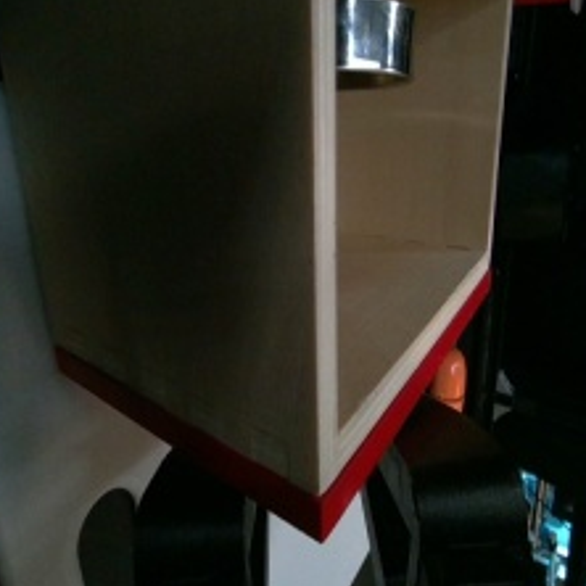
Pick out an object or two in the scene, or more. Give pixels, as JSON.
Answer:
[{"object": "drawer", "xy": [407, 233]}, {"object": "cutter", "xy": [376, 27]}]

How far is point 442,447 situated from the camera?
7.9 cm

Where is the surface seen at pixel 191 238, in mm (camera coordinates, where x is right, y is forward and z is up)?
(-16, 67, 6)

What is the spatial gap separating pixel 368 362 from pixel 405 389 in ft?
0.034

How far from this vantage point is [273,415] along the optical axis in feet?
0.210

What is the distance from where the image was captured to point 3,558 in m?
0.102

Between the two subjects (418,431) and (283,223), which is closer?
(283,223)

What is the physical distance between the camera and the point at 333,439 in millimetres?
63

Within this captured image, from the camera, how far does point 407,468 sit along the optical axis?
0.245 feet

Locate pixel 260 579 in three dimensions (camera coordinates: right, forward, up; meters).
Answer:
(-0.008, 0.100, -0.053)

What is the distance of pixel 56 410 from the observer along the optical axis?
0.108 metres

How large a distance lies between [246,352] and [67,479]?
0.079 meters

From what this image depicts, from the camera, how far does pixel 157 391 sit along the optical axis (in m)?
0.081

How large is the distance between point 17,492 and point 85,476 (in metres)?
0.017

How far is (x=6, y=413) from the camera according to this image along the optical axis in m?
0.099
